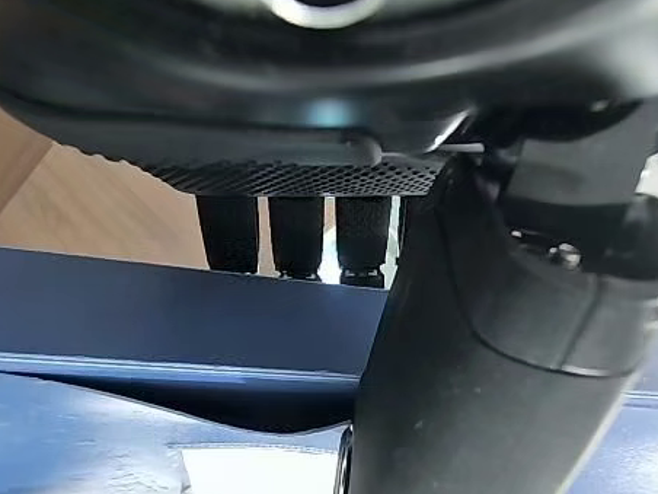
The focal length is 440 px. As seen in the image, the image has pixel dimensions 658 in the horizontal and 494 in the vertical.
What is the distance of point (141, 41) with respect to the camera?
0.052 meters

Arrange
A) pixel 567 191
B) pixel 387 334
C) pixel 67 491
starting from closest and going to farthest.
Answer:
pixel 567 191, pixel 387 334, pixel 67 491

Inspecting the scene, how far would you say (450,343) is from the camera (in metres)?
0.065

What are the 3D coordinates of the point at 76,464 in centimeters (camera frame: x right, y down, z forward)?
(-7.6, 6.5, 13.1)

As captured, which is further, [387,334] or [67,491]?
[67,491]

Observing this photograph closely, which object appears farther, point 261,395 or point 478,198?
point 261,395

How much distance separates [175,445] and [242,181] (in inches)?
3.05

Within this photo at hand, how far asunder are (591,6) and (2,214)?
32.99 inches

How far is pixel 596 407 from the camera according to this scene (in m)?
0.064

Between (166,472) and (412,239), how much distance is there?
0.115m

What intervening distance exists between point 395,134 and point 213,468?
11.6 centimetres

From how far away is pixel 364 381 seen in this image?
8.9cm

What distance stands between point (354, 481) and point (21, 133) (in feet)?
2.505

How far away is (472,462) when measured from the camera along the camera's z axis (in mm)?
72

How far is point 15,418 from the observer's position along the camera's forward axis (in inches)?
4.52

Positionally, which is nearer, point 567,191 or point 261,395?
point 567,191

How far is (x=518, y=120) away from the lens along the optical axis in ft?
0.189

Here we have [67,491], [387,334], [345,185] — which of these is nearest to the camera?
[387,334]

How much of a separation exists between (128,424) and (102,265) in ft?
0.137

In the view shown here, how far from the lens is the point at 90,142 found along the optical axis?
6.7 cm

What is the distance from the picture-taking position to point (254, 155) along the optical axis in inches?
2.63

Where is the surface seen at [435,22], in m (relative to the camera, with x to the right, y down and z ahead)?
(0.012, -0.024, 0.050)

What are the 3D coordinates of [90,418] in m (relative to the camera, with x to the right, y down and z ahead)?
(-0.061, 0.044, 0.113)
